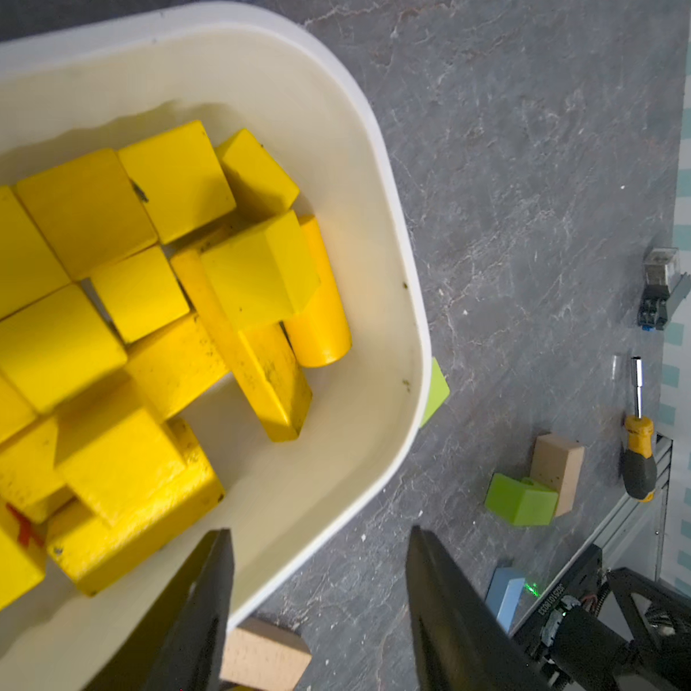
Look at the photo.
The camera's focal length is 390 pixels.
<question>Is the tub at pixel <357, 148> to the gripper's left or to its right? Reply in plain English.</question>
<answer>The lateral correction needed for the tub at pixel <357, 148> is to the right.</answer>
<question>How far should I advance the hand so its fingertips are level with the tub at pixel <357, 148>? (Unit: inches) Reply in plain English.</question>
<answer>The axial distance from the jaws to the tub at pixel <357, 148> is 3.2 inches.</answer>
